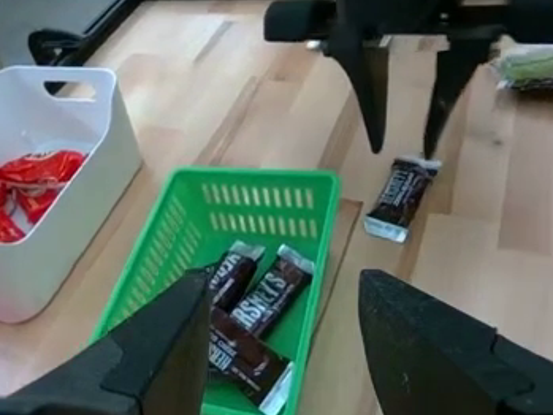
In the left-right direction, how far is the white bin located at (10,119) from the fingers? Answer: Left 9 inches
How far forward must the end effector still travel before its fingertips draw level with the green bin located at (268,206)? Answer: 9 inches
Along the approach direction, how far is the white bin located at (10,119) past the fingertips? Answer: 14 inches
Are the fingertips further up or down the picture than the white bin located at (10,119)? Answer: Down
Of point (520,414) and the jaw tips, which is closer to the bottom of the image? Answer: Point (520,414)
